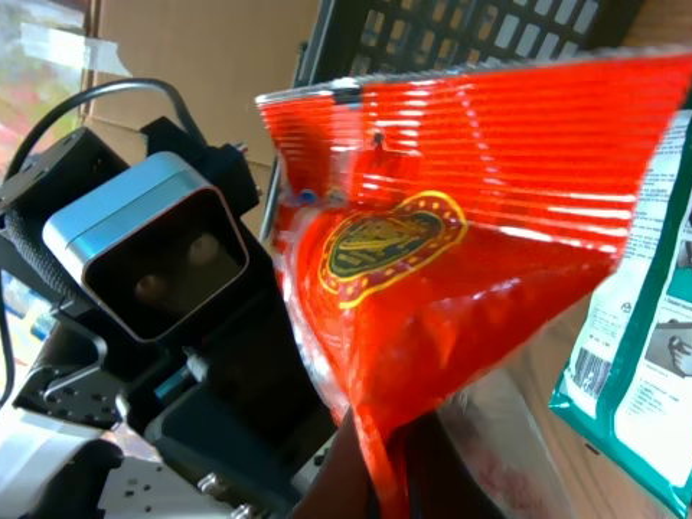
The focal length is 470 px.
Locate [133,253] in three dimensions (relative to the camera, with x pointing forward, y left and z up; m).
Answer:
(0.131, 0.057, 0.002)

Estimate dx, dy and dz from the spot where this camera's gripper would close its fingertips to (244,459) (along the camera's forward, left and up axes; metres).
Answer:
(0.049, 0.037, -0.026)

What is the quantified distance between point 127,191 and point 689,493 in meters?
0.335

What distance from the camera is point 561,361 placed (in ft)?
1.344

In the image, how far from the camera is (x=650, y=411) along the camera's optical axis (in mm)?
297

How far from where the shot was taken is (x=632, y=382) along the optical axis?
0.315m

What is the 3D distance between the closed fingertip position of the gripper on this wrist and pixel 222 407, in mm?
77

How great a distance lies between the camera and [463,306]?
0.090m

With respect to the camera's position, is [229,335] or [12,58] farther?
[12,58]

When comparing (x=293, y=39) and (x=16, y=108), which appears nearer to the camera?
(x=293, y=39)

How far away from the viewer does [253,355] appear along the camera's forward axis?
166mm

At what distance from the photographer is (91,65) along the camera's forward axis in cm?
77.9

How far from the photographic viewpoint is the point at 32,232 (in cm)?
18.4

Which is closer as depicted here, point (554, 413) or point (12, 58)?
point (554, 413)

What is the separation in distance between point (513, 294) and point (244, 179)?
0.298 ft

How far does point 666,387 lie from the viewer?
0.288 metres

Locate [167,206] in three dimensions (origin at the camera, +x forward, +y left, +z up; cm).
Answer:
(12.9, 4.7, 1.4)

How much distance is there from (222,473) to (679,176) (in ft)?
1.124

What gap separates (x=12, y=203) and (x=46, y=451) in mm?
173

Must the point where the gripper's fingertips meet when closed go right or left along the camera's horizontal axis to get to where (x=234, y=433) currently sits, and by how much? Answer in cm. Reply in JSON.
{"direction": "left", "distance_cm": 4.2}

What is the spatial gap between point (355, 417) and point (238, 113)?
2.584ft

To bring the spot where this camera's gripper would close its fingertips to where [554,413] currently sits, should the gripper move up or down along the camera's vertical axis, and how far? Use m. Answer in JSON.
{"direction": "down", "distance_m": 0.098}

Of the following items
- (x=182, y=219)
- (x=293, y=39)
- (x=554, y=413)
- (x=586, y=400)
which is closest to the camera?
(x=182, y=219)

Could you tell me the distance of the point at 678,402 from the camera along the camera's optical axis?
27.9 cm

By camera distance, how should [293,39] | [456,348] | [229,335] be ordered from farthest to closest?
[293,39]
[229,335]
[456,348]

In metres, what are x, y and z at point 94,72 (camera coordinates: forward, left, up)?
(0.783, 0.405, 0.302)
